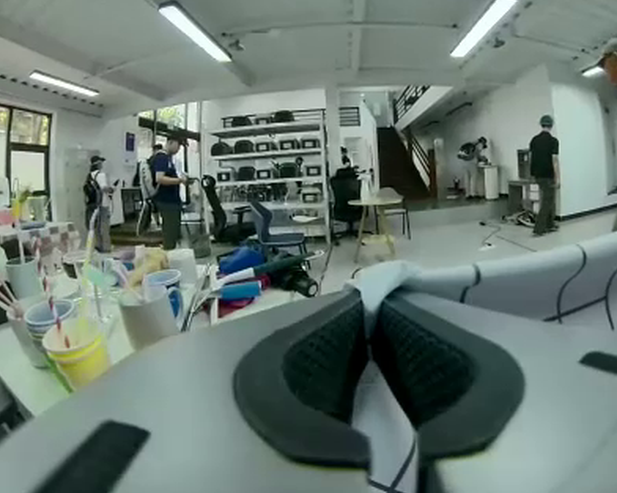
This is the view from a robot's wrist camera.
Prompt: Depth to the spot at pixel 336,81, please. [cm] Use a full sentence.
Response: The z-distance from the camera to the spot at pixel 336,81 is 347 cm.

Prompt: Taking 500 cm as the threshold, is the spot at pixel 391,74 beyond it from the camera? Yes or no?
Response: No.

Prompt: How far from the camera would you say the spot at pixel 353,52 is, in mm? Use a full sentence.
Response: The depth of the spot at pixel 353,52 is 2514 mm.

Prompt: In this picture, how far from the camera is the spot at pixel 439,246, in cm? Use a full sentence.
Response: The spot at pixel 439,246 sits 290 cm from the camera.

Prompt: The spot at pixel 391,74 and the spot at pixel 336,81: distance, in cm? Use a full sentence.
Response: The spot at pixel 391,74 and the spot at pixel 336,81 sit about 102 cm from each other.

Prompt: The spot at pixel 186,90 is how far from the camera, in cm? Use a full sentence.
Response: Along the camera's viewing axis, the spot at pixel 186,90 is 394 cm out.

